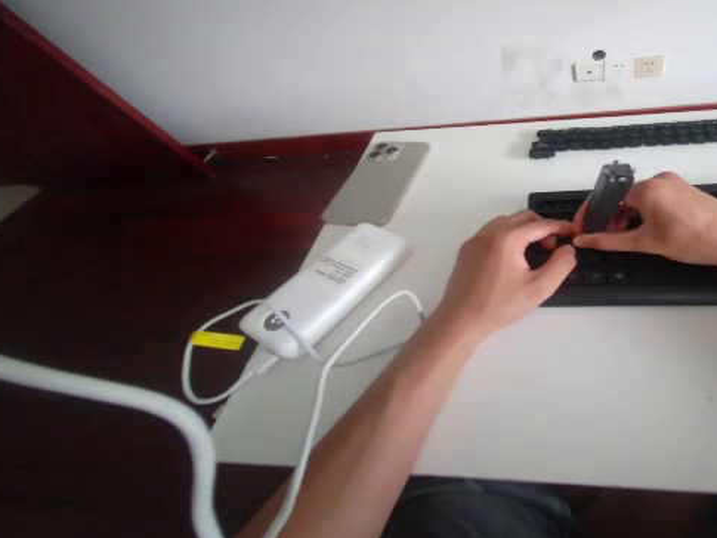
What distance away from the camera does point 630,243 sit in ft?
1.02

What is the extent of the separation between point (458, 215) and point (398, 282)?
0.10 metres

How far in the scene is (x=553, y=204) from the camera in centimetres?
41.1

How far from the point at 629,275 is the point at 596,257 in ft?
0.10

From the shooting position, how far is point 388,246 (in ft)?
1.50

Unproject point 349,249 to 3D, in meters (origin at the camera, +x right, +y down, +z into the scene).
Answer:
(-0.009, -0.023, 0.467)

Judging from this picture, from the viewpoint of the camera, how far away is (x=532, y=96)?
1273 mm

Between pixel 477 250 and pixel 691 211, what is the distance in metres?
0.17

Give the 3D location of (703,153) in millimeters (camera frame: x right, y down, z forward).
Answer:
(340, -138, 374)

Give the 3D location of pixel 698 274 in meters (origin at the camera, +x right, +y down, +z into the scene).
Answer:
(0.258, 0.019, 0.318)

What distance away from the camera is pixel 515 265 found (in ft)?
1.14

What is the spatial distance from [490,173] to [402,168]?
0.11m

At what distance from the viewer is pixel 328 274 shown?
0.46 m

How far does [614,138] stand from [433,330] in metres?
0.33

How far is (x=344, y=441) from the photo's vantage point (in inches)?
13.79

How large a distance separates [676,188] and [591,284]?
0.12m

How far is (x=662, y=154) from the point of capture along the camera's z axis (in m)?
0.40

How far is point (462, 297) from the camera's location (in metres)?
0.36
